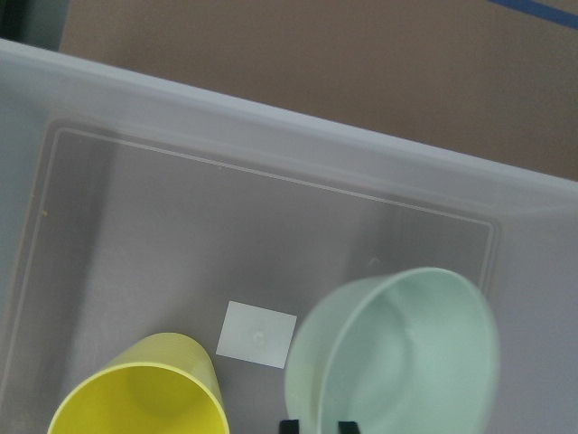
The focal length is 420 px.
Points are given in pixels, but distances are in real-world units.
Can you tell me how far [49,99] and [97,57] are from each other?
0.06 meters

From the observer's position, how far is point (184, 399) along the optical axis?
265mm

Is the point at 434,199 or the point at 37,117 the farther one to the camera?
the point at 434,199

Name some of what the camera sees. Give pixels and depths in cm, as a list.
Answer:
- pale mint-green bowl (397, 357): 23.5 cm
- yellow cup (140, 389): 26.1 cm
- translucent bin (270, 118): 16.9 cm

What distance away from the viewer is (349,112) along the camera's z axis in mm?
277

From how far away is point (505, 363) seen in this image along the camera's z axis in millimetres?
270

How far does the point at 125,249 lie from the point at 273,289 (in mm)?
96

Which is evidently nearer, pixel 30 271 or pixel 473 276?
pixel 30 271

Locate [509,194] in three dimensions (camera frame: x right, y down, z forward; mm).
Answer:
(117, -13, 223)

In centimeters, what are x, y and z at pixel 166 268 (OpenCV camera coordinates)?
(-7.7, 3.1, 26.3)

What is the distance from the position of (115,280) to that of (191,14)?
0.17m

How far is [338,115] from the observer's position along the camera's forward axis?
27.6 centimetres

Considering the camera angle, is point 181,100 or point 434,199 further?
point 434,199

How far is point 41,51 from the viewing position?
156 mm

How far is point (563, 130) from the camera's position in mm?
297

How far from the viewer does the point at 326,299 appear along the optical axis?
0.27 m

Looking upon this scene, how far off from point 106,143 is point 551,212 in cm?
26.4

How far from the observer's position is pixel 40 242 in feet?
0.83
